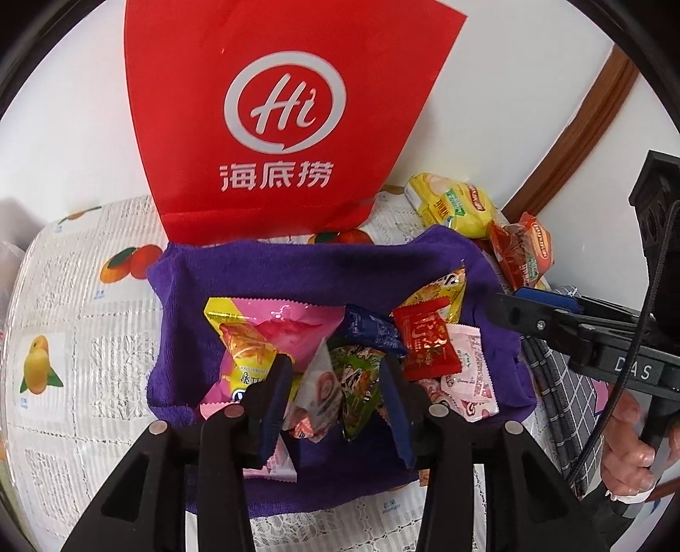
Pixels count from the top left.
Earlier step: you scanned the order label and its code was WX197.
What's the depth to the green packet near (361, 386)? I need it in m. Just the number.
0.164
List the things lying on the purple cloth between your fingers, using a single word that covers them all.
Packets
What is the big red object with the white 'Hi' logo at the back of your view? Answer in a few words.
A paper bag
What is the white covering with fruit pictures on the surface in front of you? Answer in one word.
Tablecloth
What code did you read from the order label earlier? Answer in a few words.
The code was WX197
